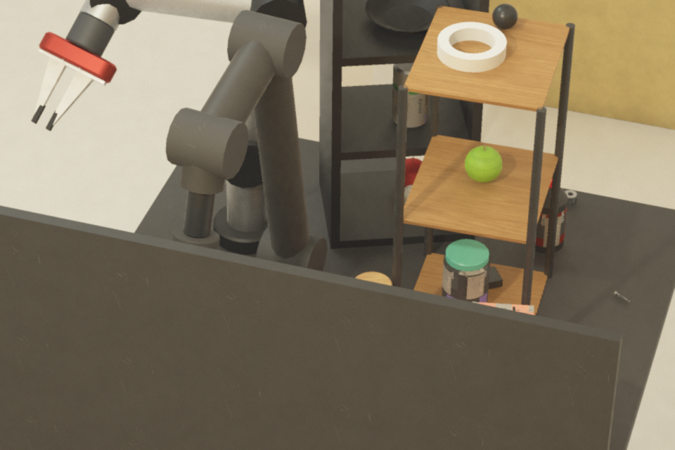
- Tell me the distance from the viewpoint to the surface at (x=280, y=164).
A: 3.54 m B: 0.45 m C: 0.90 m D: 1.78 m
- A
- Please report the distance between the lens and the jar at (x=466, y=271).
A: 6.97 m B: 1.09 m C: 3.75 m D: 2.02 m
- C
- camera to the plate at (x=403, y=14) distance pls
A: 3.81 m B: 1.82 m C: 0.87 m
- A
